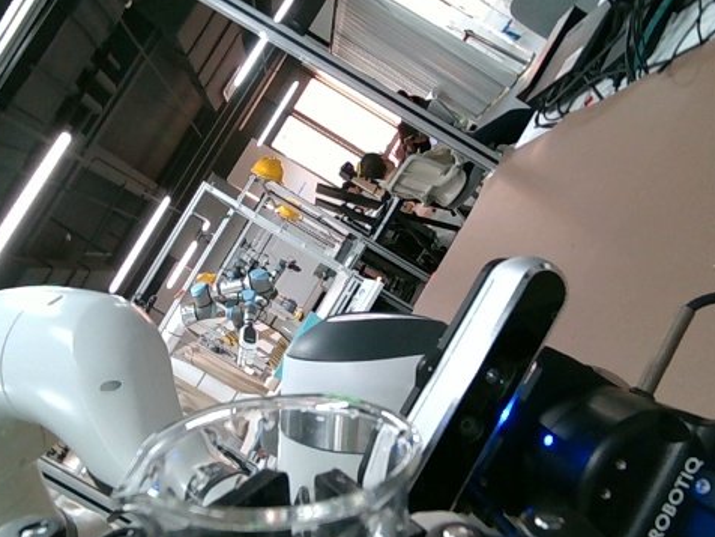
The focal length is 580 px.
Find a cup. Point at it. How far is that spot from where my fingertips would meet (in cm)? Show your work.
Where the fingertips would meet: pixel (305, 479), depth ≈ 16.4 cm
Cup: pixel (239, 519), depth ≈ 9.4 cm
Forward = object depth − fingertip depth = 9.4 − 16.4 = -7.0 cm
Right of the fingertips ≈ -0.6 cm
Down from the fingertips ≈ -1.9 cm
Total distance = √(forward² + right² + down²) = √((-7.0)² + (-0.6)² + (-1.9)²) = 7.3 cm
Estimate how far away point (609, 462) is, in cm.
16.4
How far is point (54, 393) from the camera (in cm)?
35.1
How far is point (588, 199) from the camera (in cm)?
76.2
